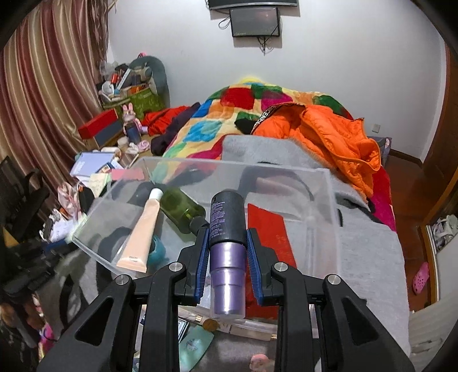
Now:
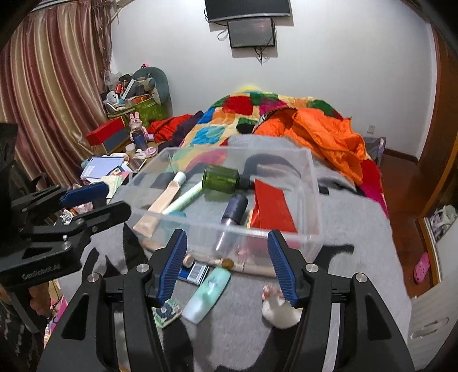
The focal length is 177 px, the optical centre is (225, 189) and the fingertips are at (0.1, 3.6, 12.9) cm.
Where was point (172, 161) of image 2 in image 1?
[151, 172]
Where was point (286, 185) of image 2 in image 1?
[292, 209]
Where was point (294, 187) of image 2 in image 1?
[303, 213]
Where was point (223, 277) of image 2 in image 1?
[204, 340]
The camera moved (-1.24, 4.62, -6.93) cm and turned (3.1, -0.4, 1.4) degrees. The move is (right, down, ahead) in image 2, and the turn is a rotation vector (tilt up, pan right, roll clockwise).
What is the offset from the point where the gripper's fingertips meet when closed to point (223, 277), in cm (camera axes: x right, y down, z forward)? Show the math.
Same point in image 1: (204, 340)
Lens distortion: too large to triangulate
Depth by eye ≈ 17.9 cm
Right of the camera ≈ -0.3 cm
Down from the camera ≈ 9.7 cm
Offset = (right, down, depth) - fingertips = (-0.3, 9.7, 17.9) - (0.1, 3.6, 12.9) = (-0.4, 6.1, 5.0) cm
Would the fingertips close on that exact spot? no
